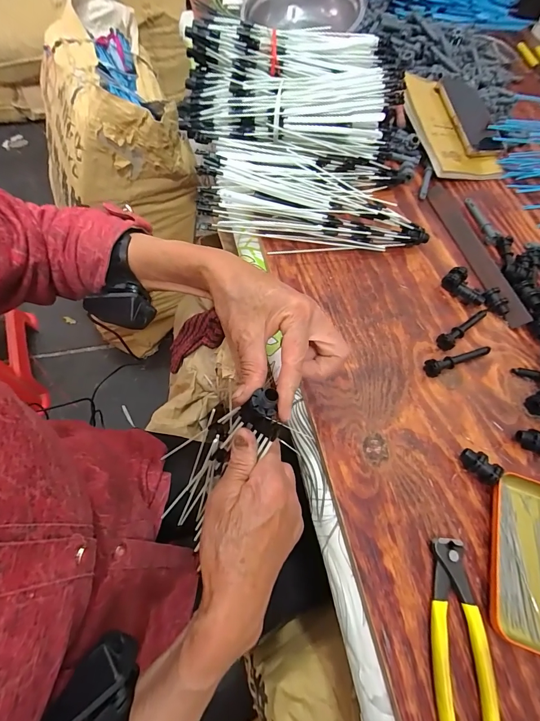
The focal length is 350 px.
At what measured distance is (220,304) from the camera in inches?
11.39

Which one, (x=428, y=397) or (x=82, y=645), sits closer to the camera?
(x=82, y=645)

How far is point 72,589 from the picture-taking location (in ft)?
0.755

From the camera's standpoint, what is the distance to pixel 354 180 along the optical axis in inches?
21.15

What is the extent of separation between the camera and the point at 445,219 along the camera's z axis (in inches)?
22.11

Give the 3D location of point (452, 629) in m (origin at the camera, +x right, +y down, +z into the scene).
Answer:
(0.161, 0.237, 0.306)

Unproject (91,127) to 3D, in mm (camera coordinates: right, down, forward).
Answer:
(-313, -409, 610)

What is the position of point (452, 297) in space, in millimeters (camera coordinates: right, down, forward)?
(255, -88, 485)

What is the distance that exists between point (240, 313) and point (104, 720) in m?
0.296

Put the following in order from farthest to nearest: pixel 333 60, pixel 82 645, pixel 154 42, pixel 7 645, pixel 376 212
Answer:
1. pixel 154 42
2. pixel 333 60
3. pixel 376 212
4. pixel 82 645
5. pixel 7 645

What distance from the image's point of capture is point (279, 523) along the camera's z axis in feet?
0.857

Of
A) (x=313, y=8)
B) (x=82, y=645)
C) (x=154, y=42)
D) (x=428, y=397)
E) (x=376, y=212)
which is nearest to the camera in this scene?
(x=82, y=645)

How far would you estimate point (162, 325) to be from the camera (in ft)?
4.068

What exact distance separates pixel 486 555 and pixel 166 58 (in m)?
2.473

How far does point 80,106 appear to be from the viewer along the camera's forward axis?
0.646 meters

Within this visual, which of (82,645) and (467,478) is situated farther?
(467,478)

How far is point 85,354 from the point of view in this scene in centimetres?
123.2

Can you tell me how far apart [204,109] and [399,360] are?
466mm

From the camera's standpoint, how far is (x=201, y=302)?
3.095ft

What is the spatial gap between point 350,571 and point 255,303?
26.5 centimetres

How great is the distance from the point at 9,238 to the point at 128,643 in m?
0.332

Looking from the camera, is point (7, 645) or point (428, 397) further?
point (428, 397)

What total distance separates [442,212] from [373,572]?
53.3 centimetres
